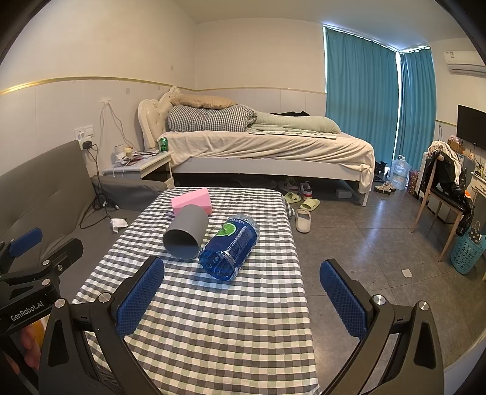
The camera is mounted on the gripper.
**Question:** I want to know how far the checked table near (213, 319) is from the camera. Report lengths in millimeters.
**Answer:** 221 millimeters

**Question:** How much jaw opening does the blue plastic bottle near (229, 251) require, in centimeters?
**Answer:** 6.1 centimeters

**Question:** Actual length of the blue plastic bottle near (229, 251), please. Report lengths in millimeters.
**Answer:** 121 millimeters

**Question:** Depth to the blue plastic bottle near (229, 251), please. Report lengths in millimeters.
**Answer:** 268 millimeters

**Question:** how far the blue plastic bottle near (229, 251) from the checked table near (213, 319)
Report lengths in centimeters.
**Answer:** 10.4 centimeters

